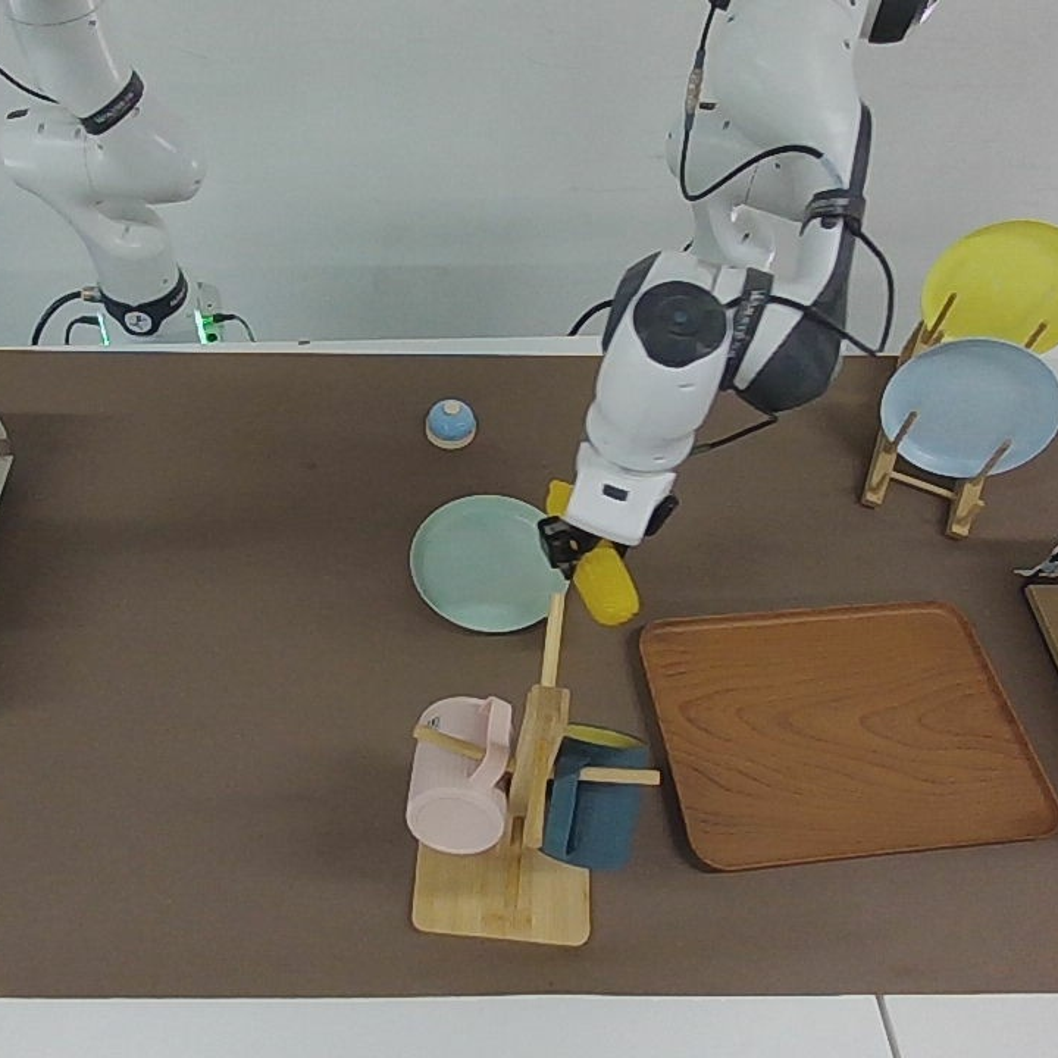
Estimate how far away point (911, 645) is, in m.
0.989
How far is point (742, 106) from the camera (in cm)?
74.8
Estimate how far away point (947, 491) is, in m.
1.108
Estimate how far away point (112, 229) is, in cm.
117.6
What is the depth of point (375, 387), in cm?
120.9
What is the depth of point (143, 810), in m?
0.876
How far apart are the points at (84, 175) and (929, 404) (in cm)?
105.1
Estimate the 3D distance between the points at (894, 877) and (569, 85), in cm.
134.7
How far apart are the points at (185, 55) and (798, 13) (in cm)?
113.1
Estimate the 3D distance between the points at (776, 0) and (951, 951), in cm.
82.4
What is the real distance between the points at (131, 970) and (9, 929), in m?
0.121
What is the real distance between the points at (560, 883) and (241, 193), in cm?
140.9
